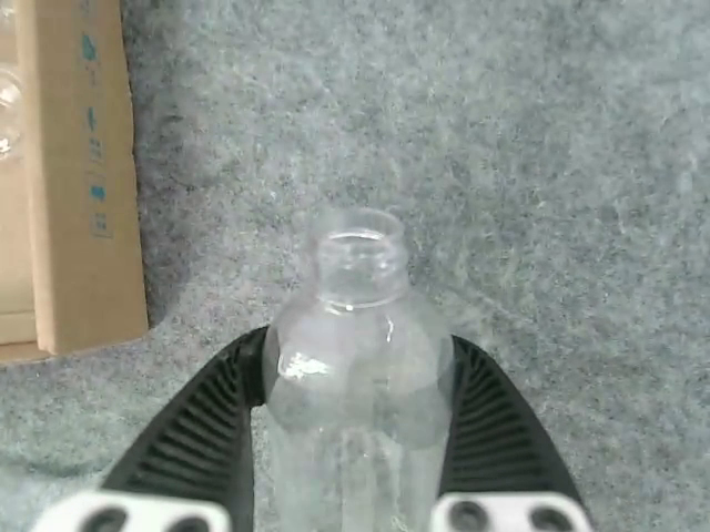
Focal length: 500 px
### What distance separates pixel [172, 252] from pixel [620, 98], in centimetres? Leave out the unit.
18.0

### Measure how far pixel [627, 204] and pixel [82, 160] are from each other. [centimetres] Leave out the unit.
18.7

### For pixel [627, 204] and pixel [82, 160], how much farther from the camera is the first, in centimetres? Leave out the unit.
3.6

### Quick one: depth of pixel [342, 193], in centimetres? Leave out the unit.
19.1

